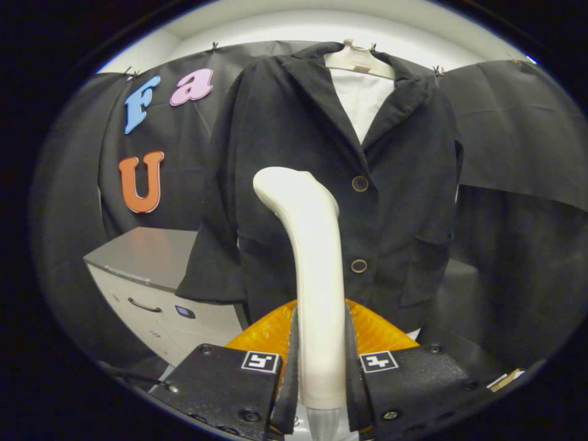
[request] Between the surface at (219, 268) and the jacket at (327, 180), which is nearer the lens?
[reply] That would be the jacket at (327, 180).
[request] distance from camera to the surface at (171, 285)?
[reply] I'd say 28.7 cm.
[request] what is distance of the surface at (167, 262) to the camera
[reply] It's roughly 36.2 cm from the lens.
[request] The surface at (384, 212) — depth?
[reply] Roughly 23.6 cm.
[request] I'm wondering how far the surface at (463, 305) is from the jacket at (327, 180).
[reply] Approximately 94.7 cm.
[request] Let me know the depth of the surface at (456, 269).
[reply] 65.1 cm.
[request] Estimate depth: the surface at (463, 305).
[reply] 56.6 cm, roughly.
